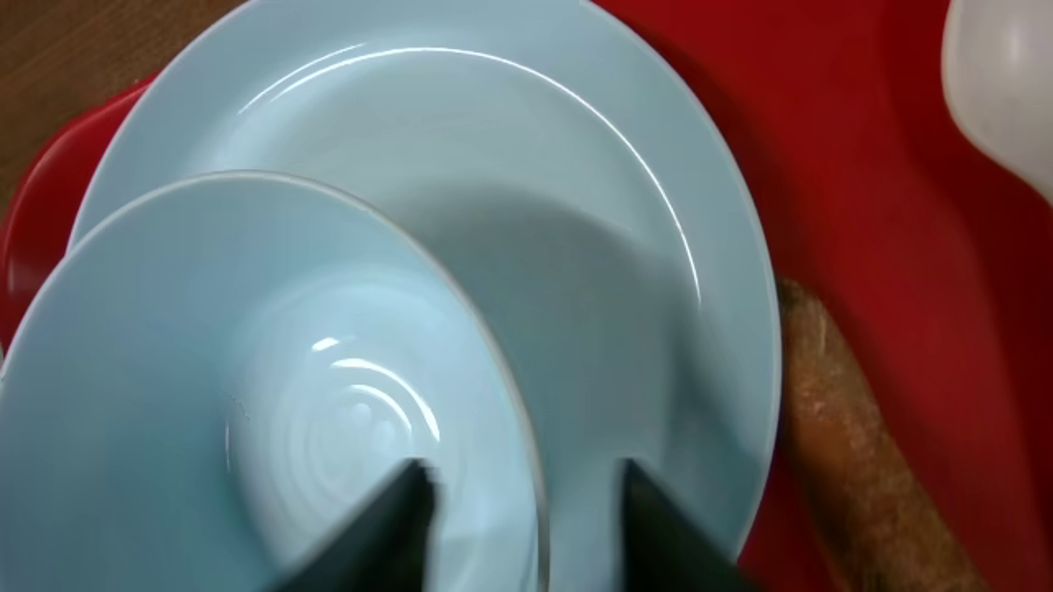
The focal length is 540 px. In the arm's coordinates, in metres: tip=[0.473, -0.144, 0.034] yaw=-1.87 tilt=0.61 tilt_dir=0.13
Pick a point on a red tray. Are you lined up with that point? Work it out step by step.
Red tray: at (909, 229)
Going straight down, the gripper lands at: (559, 455)
Offset right in the image: about 0.075 m
Offset up in the image: about 0.050 m
Image right, in the arm's axes = (cos(yaw), sin(yaw)) = (cos(-1.87), sin(-1.87)) = (-0.295, -0.956)
Image up, in the arm's axes = (-sin(yaw), cos(yaw)) = (0.956, -0.295)
Move = offset right * image right + offset up * image up = 0.075 * (-0.295, -0.956) + 0.050 * (0.956, -0.295) = (0.026, -0.086) m
Goal = tip + move = (0.473, -0.144) + (0.026, -0.086) = (0.499, -0.230) m
Distance to move = sqrt(0.026^2 + (-0.086)^2) = 0.090 m
Lined up (within 0.02 m)? 0.090 >= 0.02, so no
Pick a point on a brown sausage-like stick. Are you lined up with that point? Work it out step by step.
Brown sausage-like stick: at (890, 543)
Going straight down, the gripper lands at: (559, 455)
Offset right in the image: about 0.063 m
Offset up in the image: about -0.010 m
Image right, in the arm's axes = (cos(yaw), sin(yaw)) = (cos(-1.87), sin(-1.87)) = (-0.295, -0.956)
Image up, in the arm's axes = (-sin(yaw), cos(yaw)) = (0.956, -0.295)
Move = offset right * image right + offset up * image up = 0.063 * (-0.295, -0.956) + (-0.010) * (0.956, -0.295) = (-0.028, -0.057) m
Goal = tip + move = (0.473, -0.144) + (-0.028, -0.057) = (0.445, -0.201) m
Distance to move = sqrt((-0.028)^2 + (-0.057)^2) = 0.064 m
Lined up (within 0.02 m)? 0.064 >= 0.02, so no
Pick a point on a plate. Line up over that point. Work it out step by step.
Plate: at (502, 99)
Going straight down, the gripper lands at: (559, 455)
Offset right in the image: about -0.013 m
Offset up in the image: about 0.086 m
Image right, in the arm's axes = (cos(yaw), sin(yaw)) = (cos(-1.87), sin(-1.87)) = (-0.295, -0.956)
Image up, in the arm's axes = (-sin(yaw), cos(yaw)) = (0.956, -0.295)
Move = offset right * image right + offset up * image up = -0.013 * (-0.295, -0.956) + 0.086 * (0.956, -0.295) = (0.086, -0.013) m
Goal = tip + move = (0.473, -0.144) + (0.086, -0.013) = (0.559, -0.157) m
Distance to move = sqrt(0.086^2 + (-0.013)^2) = 0.087 m
Lined up before moving (within 0.02 m)? 0.087 >= 0.02, so no
